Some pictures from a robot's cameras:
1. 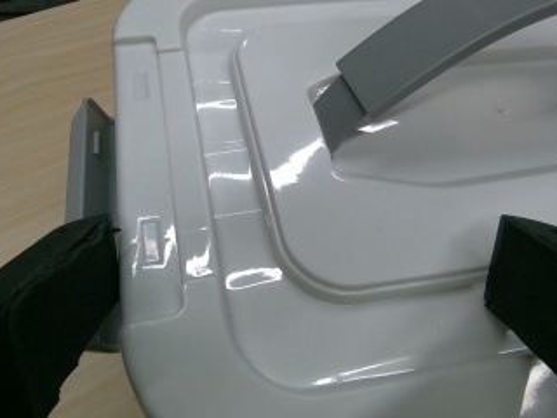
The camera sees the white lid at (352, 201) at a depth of 4.0 in.
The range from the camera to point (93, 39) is 12.2 in.
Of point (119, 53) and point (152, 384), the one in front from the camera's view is point (152, 384).
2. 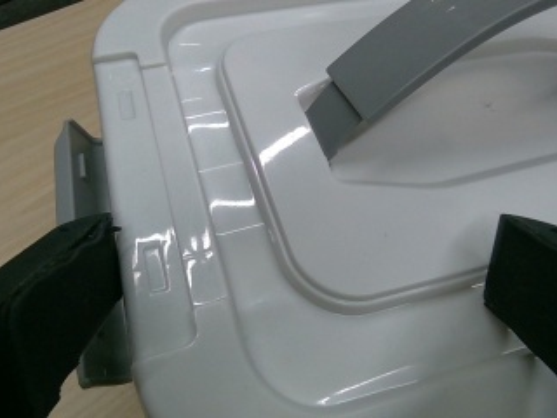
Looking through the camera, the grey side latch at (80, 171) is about 4.1 in away.
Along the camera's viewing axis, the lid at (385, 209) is 4.0 in out.
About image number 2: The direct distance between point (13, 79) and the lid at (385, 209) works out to 12.3 in.
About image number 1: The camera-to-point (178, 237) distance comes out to 3.7 in.
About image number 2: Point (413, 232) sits 3.9 in from the camera.
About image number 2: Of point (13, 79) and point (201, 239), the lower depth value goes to point (201, 239).
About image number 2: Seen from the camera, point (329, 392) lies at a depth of 3.2 in.
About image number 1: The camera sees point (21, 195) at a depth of 9.3 in.
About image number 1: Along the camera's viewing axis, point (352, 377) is 3.3 in out.
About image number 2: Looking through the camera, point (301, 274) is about 3.6 in away.
